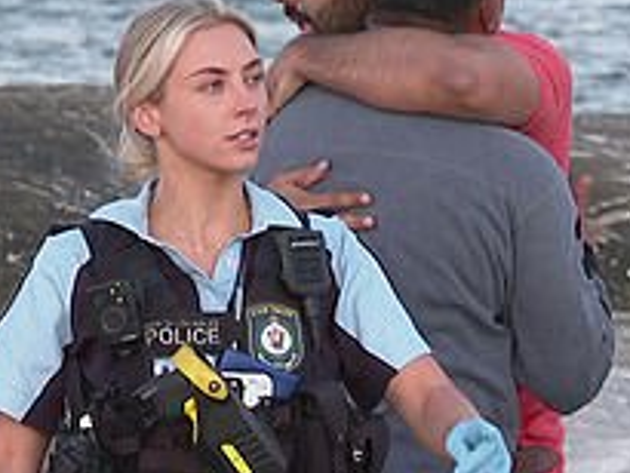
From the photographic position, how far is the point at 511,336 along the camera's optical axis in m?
8.56

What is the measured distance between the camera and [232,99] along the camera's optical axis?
7729 mm

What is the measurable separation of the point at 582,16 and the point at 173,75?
44.6m

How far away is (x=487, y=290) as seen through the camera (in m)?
8.45

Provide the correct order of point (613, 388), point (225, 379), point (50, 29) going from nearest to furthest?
point (225, 379) < point (613, 388) < point (50, 29)

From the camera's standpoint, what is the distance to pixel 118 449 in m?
7.56

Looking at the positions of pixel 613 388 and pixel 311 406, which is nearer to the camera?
pixel 311 406

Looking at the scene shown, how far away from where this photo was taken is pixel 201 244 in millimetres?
7807

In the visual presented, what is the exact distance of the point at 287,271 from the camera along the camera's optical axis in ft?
25.1

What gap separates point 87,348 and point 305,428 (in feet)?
1.03

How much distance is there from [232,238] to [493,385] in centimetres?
83

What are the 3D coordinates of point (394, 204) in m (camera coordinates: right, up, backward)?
(0.11, 0.05, -8.44)

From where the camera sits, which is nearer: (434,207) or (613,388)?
(434,207)

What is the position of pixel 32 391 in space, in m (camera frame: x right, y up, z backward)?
(-0.37, -0.20, -7.73)

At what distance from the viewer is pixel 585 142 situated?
25793 mm

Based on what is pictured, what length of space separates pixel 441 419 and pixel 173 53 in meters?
0.59

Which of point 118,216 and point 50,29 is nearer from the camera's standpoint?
point 118,216

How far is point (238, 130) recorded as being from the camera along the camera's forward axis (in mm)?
7722

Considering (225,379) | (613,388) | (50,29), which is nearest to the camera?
(225,379)

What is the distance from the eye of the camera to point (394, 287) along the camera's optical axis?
844 centimetres

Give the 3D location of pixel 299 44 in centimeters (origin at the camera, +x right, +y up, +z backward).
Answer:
(-2, 28, -876)

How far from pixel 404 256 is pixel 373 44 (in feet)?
1.09

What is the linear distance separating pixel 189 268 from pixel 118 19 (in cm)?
4560
